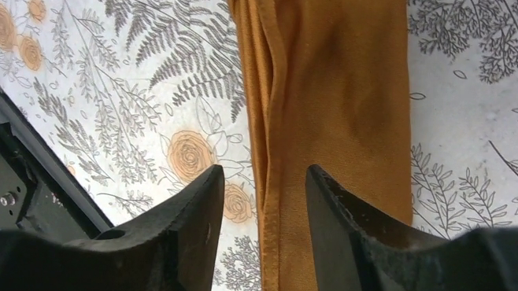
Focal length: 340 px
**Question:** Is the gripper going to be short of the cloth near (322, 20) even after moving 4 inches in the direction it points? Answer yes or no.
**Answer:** no

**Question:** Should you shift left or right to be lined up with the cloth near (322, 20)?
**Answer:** right

